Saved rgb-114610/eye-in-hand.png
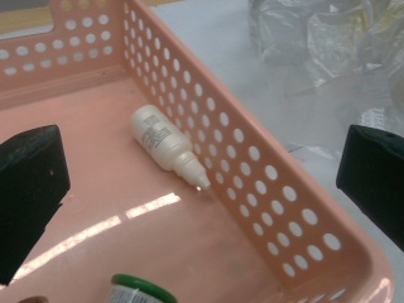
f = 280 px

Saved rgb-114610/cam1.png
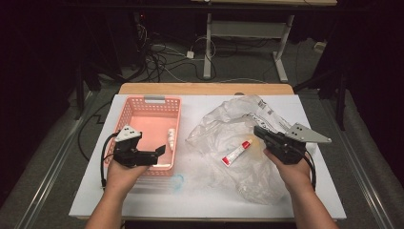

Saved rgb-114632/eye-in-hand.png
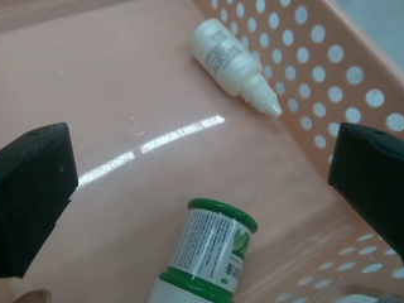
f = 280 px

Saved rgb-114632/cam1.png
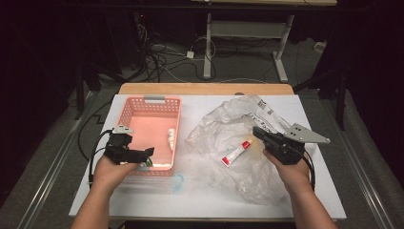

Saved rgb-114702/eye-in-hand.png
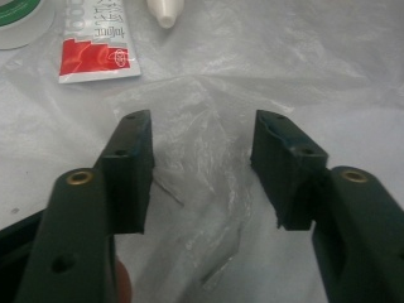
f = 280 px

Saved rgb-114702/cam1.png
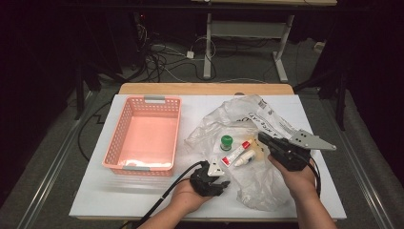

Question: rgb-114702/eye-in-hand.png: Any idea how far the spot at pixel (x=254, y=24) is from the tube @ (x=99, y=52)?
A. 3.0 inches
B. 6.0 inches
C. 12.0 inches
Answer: A

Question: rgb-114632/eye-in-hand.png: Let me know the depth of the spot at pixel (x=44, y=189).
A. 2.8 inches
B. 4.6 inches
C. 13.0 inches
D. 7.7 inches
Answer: A

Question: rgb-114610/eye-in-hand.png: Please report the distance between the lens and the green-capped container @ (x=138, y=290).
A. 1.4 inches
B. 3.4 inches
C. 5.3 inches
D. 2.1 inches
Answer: C

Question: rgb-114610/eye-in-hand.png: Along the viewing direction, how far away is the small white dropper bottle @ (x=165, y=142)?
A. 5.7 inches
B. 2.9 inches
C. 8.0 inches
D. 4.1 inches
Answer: C

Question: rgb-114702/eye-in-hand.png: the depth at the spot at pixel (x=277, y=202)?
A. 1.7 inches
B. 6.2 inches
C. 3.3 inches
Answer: C

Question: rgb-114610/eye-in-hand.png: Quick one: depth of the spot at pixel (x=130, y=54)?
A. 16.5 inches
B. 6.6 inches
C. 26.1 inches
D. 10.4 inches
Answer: D

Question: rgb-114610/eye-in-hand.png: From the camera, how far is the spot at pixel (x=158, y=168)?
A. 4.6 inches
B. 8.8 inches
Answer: B

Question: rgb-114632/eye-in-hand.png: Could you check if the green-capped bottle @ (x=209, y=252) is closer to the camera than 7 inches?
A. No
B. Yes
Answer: B

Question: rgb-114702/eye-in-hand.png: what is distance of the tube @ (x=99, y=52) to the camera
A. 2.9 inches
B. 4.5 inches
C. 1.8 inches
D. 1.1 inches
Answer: B

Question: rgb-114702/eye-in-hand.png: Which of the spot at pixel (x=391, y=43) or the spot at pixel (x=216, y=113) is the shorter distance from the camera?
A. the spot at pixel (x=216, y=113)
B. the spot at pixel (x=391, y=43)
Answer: A

